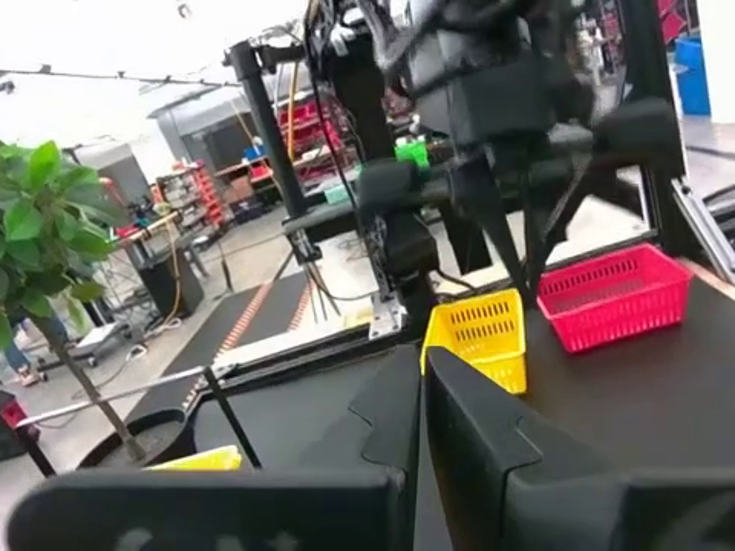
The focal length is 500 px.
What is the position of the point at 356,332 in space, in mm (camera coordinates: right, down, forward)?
(-18, 89, 766)

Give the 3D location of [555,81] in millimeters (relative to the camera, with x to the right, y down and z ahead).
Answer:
(97, -100, 253)

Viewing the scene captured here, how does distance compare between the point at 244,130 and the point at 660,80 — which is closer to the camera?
the point at 660,80

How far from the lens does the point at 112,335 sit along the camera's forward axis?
4167 mm

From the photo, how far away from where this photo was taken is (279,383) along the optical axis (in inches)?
28.86

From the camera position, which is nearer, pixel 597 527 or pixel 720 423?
pixel 597 527

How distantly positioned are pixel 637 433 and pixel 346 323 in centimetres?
47.4

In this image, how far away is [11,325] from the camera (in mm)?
403

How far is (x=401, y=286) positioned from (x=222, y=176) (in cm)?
400.0

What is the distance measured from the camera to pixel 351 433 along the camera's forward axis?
6.5 centimetres

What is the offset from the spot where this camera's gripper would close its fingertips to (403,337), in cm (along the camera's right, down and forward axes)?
(3.9, 6.8, 59.6)

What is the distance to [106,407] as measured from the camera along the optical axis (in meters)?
0.49

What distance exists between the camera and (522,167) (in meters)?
0.28

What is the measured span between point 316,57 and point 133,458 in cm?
47.1

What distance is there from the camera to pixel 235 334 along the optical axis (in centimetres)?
338.8

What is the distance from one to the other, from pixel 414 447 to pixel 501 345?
0.57m

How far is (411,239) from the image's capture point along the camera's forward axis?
668 mm

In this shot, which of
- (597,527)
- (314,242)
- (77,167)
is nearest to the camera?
(597,527)

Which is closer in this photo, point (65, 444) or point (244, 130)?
point (65, 444)

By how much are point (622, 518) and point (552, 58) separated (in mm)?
260

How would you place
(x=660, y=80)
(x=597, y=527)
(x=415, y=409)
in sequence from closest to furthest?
1. (x=597, y=527)
2. (x=415, y=409)
3. (x=660, y=80)

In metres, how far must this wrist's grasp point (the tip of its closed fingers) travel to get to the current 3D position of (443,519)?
0.35

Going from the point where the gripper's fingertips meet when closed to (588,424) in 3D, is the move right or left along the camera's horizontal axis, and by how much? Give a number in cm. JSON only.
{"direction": "right", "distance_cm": 18.6}

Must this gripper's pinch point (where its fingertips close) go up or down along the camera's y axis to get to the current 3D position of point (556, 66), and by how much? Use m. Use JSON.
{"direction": "up", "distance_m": 0.127}

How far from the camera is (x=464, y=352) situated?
0.62 metres

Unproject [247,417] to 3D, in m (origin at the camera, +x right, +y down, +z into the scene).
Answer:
(-0.164, 0.193, 0.676)

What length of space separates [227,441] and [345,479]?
65.2 centimetres
